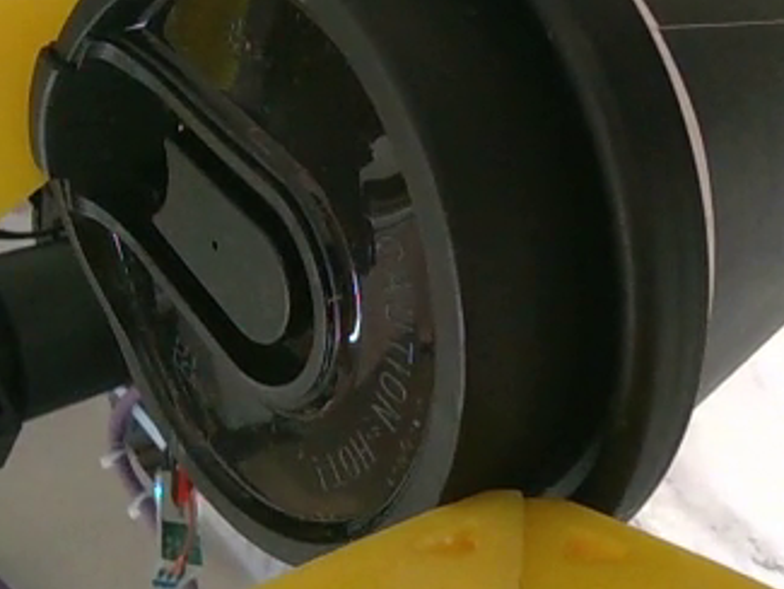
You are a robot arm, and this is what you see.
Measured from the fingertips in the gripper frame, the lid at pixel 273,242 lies 2 centimeters left, 3 centimeters up and 1 centimeter forward.
